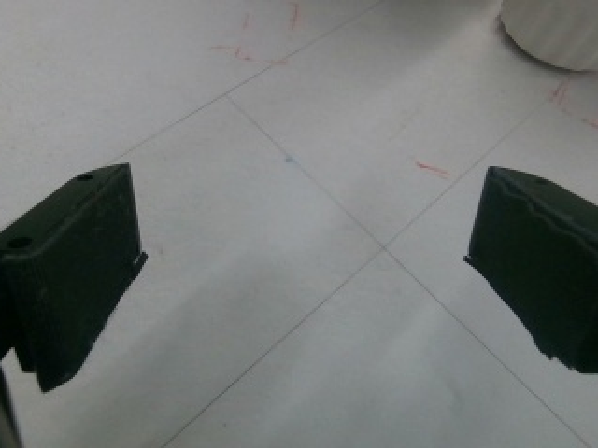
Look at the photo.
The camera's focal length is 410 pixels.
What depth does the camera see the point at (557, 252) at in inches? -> 3.0 inches
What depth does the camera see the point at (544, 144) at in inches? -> 6.9 inches
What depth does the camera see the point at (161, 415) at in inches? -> 4.5 inches
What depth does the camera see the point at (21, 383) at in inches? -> 4.4 inches
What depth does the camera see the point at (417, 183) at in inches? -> 6.3 inches
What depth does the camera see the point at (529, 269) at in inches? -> 3.3 inches
